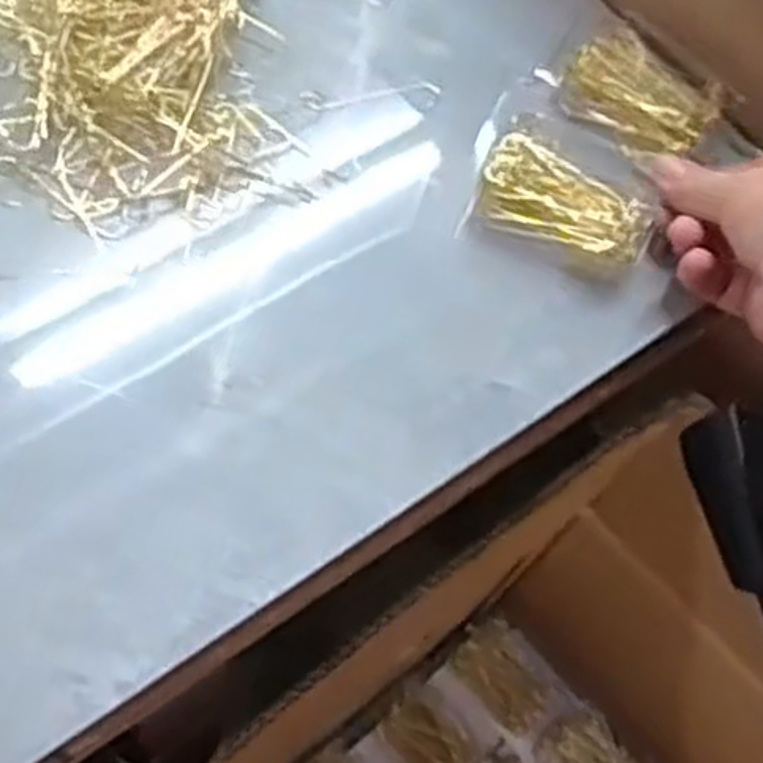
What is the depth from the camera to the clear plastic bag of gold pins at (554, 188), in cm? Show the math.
Edge pixels: (481, 150), (657, 232)
Actual size parallel to the image plane ≈ 8.4 cm
Size in pixels = √((657 - 481)² + (232 - 150)²) = 194 px
Focal length ≈ 1120 px
Depth = focal length · actual size / size in pixels = 1120 · 8.4 / 194 = 48.5 cm
